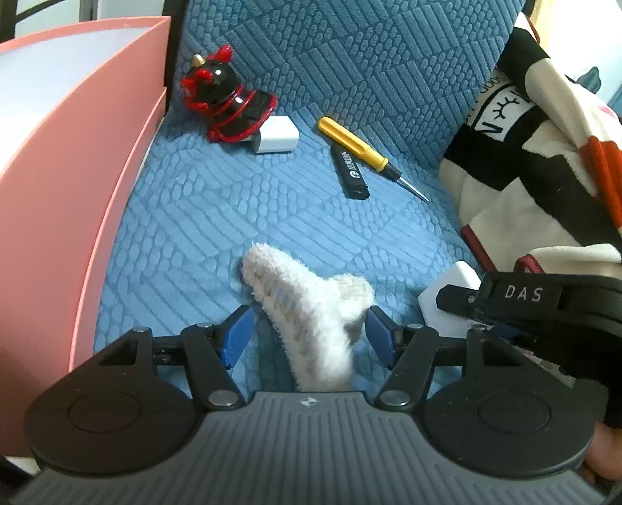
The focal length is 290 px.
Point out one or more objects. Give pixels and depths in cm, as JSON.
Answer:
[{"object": "blue cushion", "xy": [218, 218], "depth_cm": 22.7}, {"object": "charger", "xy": [433, 300], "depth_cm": 19.5}, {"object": "pink box", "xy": [66, 194], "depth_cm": 10.3}]

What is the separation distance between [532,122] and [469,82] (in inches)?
3.77

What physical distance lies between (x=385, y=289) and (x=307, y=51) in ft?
0.848

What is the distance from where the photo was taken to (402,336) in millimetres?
105

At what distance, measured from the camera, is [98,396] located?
50 mm

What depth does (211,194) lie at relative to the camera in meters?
0.239

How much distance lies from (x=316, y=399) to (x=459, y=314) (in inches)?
5.36

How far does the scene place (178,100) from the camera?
0.274 m

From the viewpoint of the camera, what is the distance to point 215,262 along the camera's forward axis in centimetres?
20.3

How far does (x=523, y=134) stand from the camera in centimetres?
26.6

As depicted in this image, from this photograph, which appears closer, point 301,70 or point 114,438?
point 114,438

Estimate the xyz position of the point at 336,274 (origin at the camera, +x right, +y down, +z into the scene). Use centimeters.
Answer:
(1.9, 2.2, 23.0)

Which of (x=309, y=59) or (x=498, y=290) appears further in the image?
(x=309, y=59)

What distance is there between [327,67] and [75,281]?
1.016 ft

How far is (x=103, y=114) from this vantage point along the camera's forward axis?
0.130m

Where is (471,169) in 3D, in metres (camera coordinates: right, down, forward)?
(0.209, -0.100, 0.335)

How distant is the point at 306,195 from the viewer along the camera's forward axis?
0.903 ft

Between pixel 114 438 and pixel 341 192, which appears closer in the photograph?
pixel 114 438
